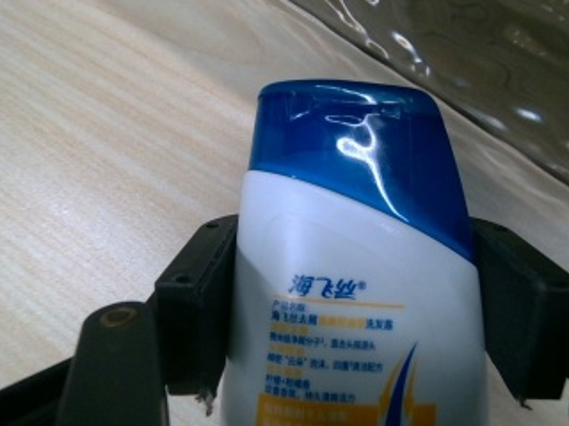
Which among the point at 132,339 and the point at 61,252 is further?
the point at 61,252

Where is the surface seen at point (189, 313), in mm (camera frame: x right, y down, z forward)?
(-16, 18, 69)

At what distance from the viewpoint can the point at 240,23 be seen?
0.119 meters

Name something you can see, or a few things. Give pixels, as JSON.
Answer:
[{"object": "blue cap", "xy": [354, 148]}]

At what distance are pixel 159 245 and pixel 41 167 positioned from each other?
44 mm

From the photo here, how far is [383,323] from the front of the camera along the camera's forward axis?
6.7 centimetres

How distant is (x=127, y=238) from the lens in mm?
117

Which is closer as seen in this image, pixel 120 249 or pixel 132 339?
pixel 132 339

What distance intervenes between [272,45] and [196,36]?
2.4cm

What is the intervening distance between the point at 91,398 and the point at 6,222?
94 mm

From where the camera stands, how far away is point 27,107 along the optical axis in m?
0.125

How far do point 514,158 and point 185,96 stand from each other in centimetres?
9.9

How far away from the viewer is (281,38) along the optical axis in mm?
117

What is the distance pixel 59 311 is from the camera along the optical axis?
0.118m

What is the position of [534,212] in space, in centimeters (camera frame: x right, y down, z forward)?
(7.1, 0.0, 10.4)

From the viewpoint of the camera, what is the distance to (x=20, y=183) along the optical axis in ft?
0.403

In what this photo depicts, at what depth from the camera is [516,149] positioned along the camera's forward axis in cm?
10.6

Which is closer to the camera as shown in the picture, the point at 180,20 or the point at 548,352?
the point at 548,352
